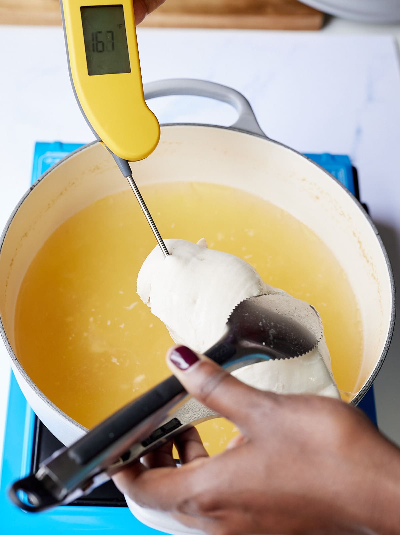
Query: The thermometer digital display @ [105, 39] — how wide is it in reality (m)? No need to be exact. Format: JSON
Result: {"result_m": 0.03}
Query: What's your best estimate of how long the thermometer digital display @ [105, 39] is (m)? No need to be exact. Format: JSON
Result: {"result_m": 0.04}
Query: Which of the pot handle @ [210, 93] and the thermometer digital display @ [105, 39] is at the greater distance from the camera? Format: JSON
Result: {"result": "pot handle"}
